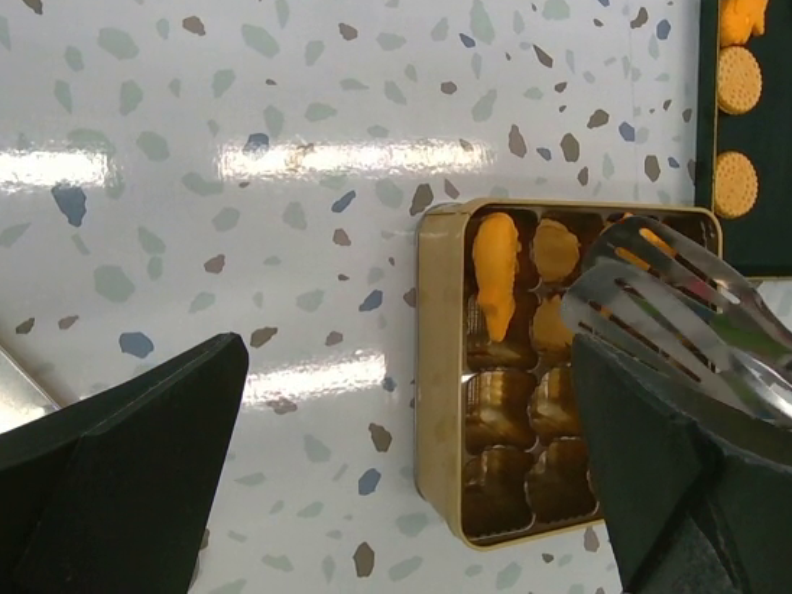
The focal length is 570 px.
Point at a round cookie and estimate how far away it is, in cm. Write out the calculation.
Position in the image: (734, 178)
Opposite edges: (736, 152), (736, 217)
Size in pixels = 217 - 152 = 65 px
True size ≈ 4.7 cm
Distance = focal length × true size / size in pixels = 570 × 4.7 / 65 = 41.2 cm
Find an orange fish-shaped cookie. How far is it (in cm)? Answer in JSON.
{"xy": [740, 7], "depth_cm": 39.9}
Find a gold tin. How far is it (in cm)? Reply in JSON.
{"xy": [503, 471], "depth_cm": 31.7}
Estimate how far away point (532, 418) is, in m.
0.32
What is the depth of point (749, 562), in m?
0.07
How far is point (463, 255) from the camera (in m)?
0.28
